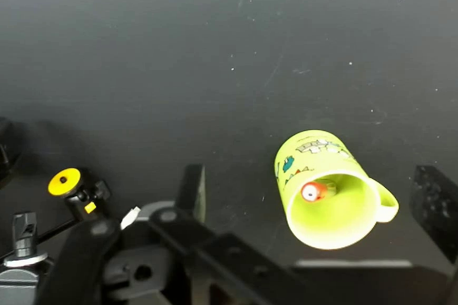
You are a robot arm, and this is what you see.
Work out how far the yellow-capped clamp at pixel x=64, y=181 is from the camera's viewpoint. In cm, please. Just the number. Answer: 40.2
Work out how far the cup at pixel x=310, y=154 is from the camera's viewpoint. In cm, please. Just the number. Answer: 37.3
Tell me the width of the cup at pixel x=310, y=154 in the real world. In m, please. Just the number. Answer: 0.122
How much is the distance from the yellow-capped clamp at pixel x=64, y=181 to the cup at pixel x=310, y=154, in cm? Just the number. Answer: 25.3
